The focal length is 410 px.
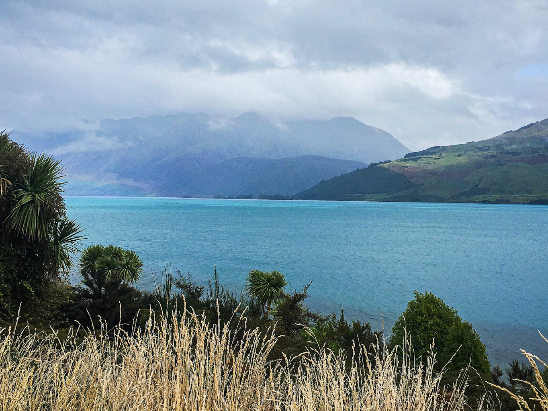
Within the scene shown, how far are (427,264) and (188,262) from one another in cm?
1893

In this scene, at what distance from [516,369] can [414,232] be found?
194 ft

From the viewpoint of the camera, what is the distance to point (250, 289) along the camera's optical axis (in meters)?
13.9

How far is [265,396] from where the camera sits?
335 centimetres

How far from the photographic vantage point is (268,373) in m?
6.04

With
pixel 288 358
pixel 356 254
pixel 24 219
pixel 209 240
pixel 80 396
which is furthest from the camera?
pixel 209 240

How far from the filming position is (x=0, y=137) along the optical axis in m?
10.2

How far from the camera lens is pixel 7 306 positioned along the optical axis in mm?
8575

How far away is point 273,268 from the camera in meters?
29.9

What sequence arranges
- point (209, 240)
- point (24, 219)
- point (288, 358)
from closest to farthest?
point (288, 358) → point (24, 219) → point (209, 240)

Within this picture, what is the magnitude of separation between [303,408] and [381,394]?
3.42 ft

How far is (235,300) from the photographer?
1140cm

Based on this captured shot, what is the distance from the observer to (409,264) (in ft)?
110

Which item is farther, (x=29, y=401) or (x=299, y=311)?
(x=299, y=311)

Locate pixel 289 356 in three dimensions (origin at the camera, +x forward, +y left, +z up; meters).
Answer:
(6.92, -0.27, -2.46)

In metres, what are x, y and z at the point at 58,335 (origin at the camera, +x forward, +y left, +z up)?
(7.49, 3.69, -2.23)

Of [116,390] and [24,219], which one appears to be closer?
[116,390]

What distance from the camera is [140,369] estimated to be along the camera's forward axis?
133 inches

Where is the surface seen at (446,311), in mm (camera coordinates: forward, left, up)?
(7701, -3249, -1988)

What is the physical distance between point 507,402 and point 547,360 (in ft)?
30.5

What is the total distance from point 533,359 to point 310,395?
1664 millimetres

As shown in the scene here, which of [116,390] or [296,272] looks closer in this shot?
[116,390]

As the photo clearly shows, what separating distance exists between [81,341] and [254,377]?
15.2ft
